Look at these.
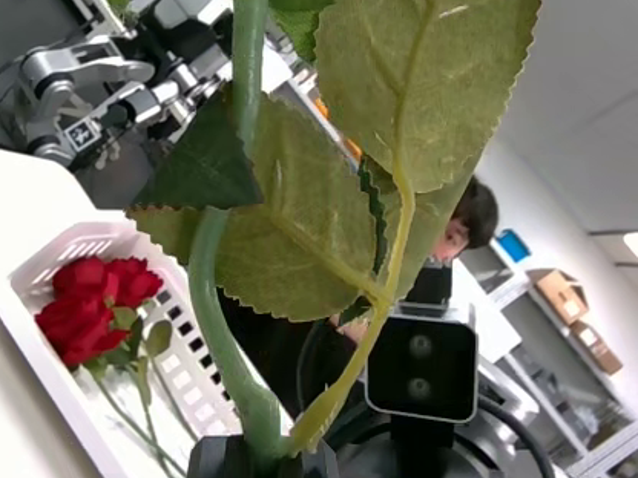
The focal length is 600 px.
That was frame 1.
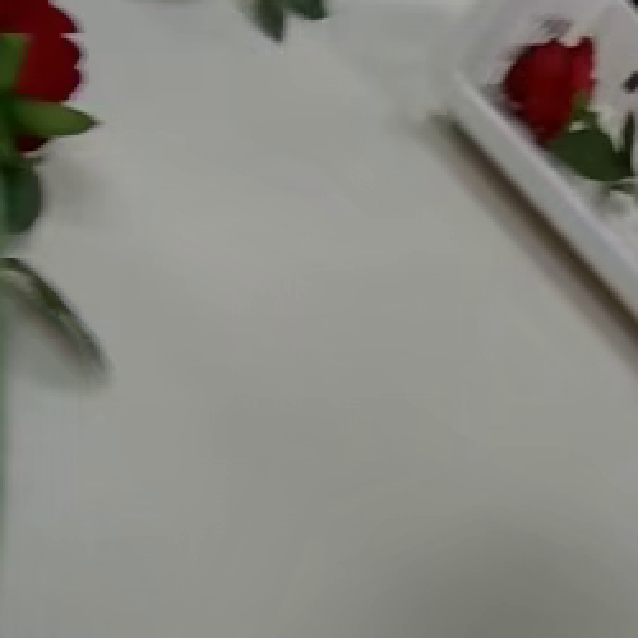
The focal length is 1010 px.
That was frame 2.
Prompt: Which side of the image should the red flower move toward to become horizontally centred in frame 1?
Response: right

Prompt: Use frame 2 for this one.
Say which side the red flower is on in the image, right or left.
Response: right

